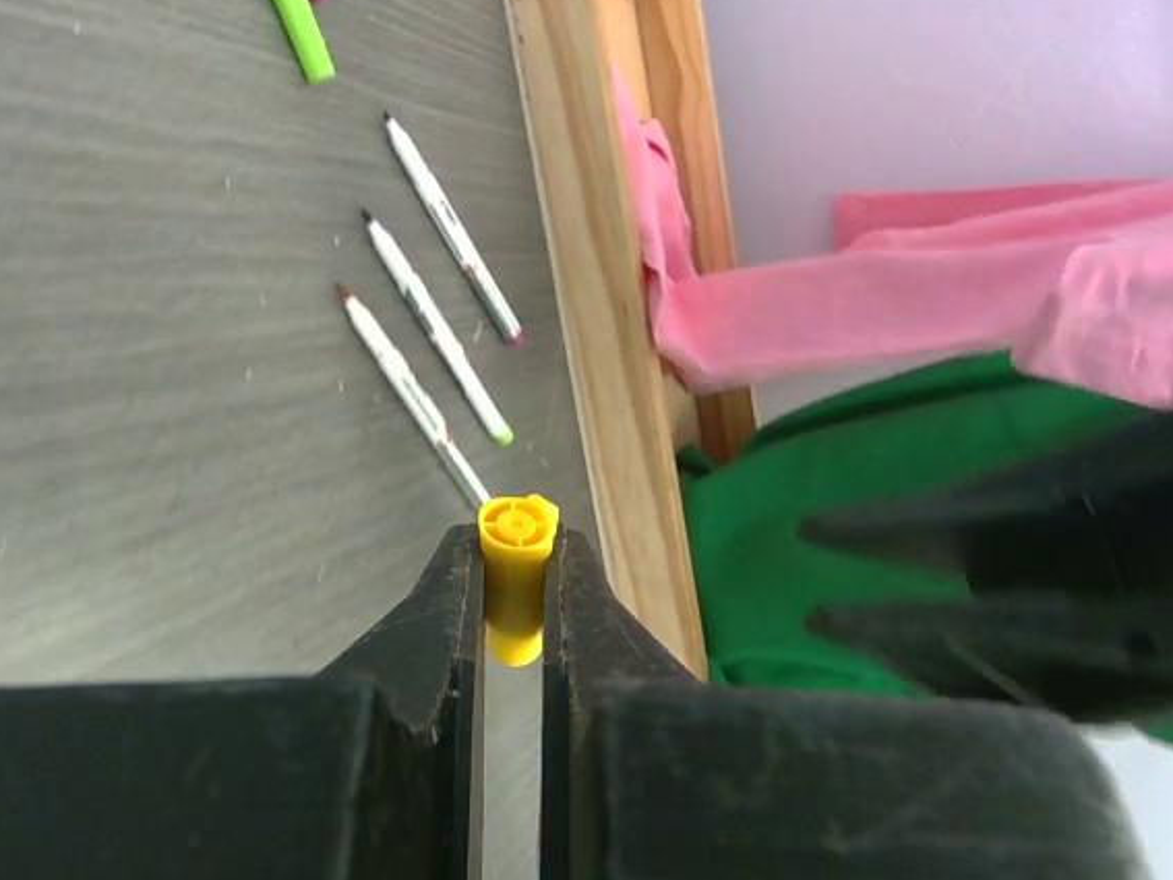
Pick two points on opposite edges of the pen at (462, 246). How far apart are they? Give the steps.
Actual size ≈ 13.0 cm
Edge pixels: (384, 112), (519, 345)
Size in the image = sqrt((519 - 384)^2 + (345 - 112)^2) = 269 px
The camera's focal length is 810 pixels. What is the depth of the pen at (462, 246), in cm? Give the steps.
Distance from the camera = focal length * actual size / size in the image = 810 * 13.0 / 269 = 39.1 cm
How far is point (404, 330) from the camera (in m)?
0.352
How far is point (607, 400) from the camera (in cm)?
48.3
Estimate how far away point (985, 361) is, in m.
0.541
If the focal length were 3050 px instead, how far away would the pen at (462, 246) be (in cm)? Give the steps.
Distance from the camera = focal length * actual size / size in the image = 3050 * 13.0 / 269 = 147.4 cm
